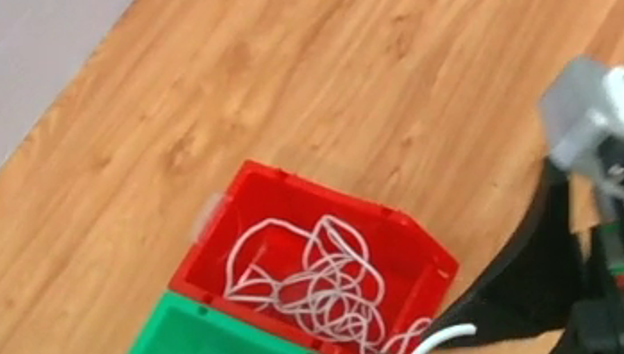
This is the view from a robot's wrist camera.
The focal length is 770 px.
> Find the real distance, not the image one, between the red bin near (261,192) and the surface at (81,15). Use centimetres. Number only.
29.7
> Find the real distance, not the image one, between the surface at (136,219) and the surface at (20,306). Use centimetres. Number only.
12.2
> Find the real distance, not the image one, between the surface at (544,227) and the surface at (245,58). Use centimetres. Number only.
48.9
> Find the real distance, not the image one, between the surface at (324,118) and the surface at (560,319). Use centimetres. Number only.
39.3
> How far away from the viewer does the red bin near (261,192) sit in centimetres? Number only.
61.8
